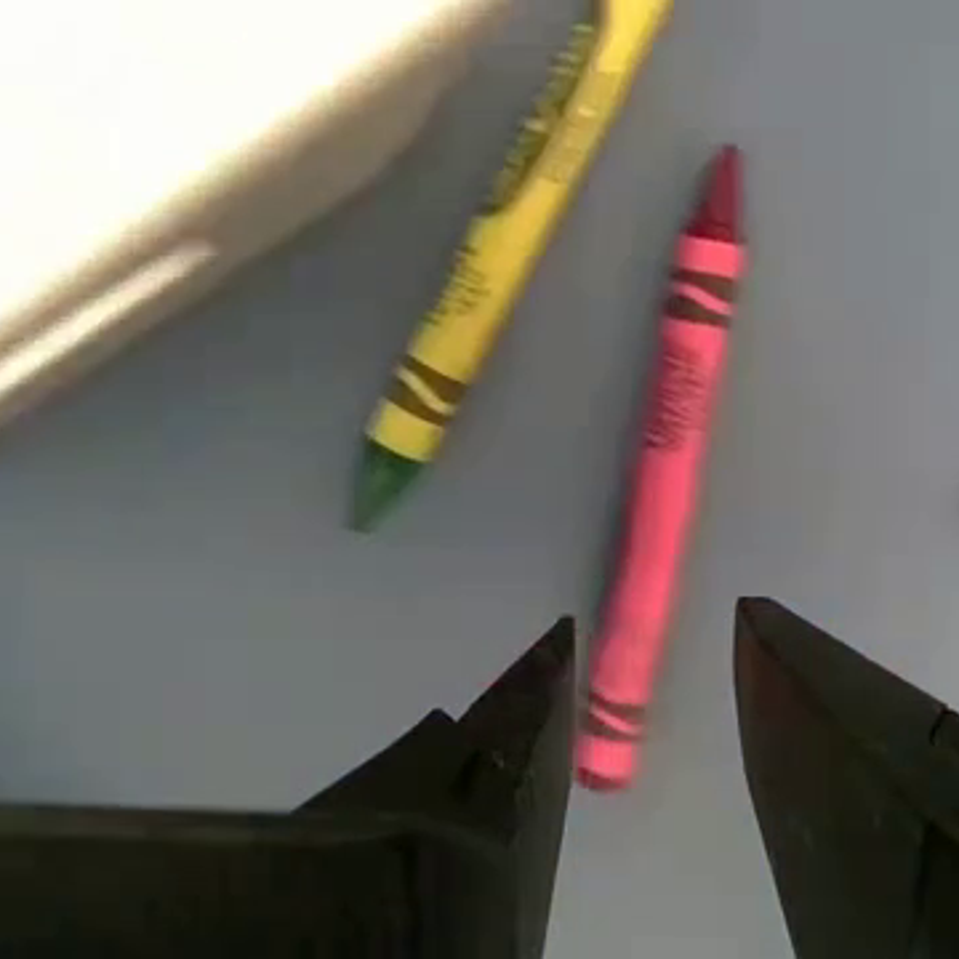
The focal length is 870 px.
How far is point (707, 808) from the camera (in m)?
0.143
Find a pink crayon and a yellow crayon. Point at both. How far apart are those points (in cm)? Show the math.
Pink crayon: pixel (709, 249), depth ≈ 11.1 cm
Yellow crayon: pixel (595, 67), depth ≈ 10.2 cm
Offset in the image plane ≈ 2.4 cm
Depth offset = 11.1 - 10.2 = 0.9 cm
Straight-line distance = √(offset in the image plane² + depth offset²) = √(2.4² + 0.9²) = 2.6 cm
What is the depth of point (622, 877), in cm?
14.6
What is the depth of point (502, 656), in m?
0.131
